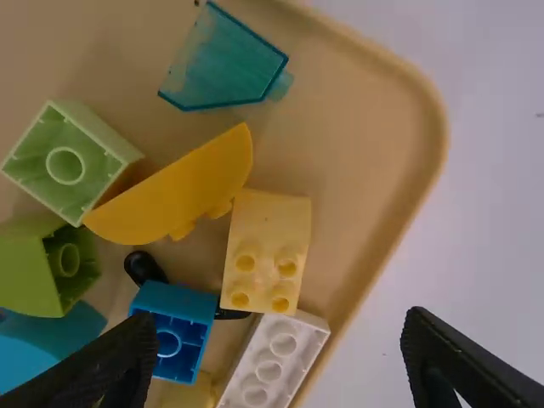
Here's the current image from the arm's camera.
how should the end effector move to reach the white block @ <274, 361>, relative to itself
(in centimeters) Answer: 0.3 cm left, 6.2 cm down and 3.9 cm forward from the fingertips.
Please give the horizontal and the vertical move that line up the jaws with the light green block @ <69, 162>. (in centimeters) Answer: Move the gripper 7.6 cm left and 3.5 cm up.
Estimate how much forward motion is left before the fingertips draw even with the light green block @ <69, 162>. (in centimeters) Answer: 4.3 cm or so.
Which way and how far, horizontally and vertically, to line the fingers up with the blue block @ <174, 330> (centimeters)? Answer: It needs 4.2 cm left and 2.8 cm down.
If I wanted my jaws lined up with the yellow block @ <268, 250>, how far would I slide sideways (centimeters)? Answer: Something like 0.5 cm left.
